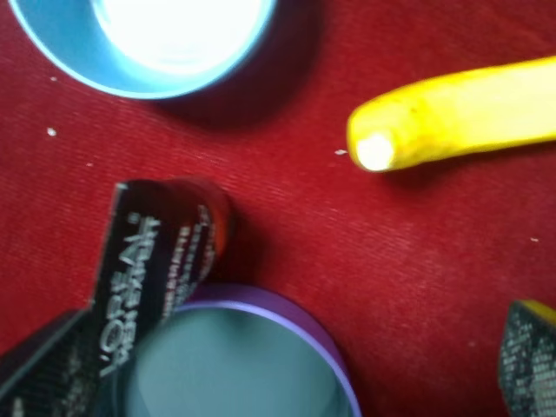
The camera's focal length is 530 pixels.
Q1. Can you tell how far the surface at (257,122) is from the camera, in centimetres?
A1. ~27.8 cm.

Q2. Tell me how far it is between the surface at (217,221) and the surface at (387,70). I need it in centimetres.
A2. ~11.6 cm.

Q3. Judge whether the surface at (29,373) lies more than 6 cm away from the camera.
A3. Yes.

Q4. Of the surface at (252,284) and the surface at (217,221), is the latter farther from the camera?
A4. No.

